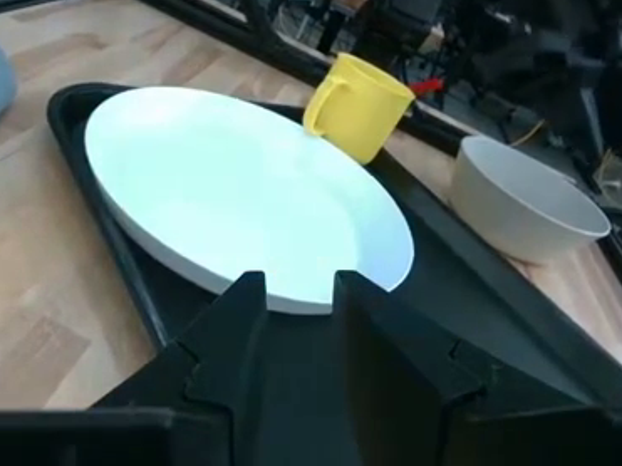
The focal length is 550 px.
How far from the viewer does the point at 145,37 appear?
615 millimetres

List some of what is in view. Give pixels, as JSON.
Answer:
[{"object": "white bowl", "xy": [532, 196]}]

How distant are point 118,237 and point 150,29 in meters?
0.43

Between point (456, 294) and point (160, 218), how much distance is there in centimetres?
25.2

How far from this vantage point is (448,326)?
0.42 meters

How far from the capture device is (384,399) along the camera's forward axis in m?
0.08

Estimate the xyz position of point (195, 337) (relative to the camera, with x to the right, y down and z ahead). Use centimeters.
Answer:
(-1.6, 1.5, 7.6)

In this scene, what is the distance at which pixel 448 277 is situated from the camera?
482 millimetres

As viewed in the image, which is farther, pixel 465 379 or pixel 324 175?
pixel 324 175

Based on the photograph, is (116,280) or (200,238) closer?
(116,280)

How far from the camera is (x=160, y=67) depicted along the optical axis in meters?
0.57

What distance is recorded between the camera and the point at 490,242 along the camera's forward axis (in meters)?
0.57

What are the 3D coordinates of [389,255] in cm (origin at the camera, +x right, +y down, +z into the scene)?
(5.8, 1.7, 42.2)

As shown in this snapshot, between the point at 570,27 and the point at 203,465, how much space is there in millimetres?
446

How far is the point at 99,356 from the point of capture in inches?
10.46

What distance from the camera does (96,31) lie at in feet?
1.88

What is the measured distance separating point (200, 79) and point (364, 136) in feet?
0.65

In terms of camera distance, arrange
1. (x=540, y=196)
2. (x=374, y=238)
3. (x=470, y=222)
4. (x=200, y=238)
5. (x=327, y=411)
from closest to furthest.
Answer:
(x=327, y=411) → (x=200, y=238) → (x=374, y=238) → (x=470, y=222) → (x=540, y=196)
